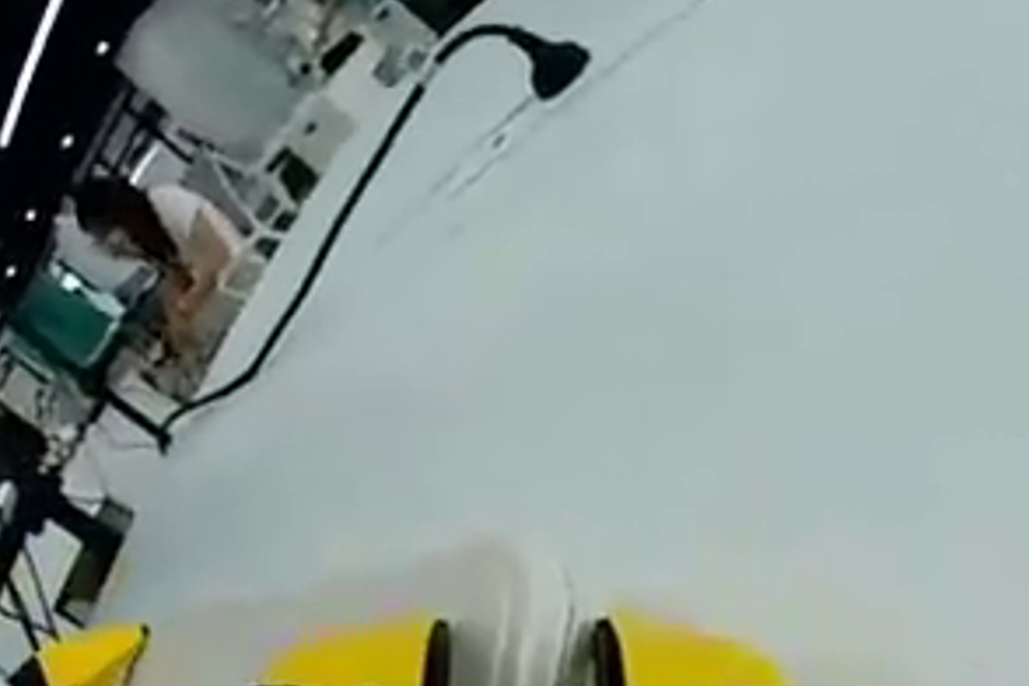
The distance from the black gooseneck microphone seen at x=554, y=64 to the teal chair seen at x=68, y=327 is one hundred eighty-three centimetres.
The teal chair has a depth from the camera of one hundred seventy-five centimetres.
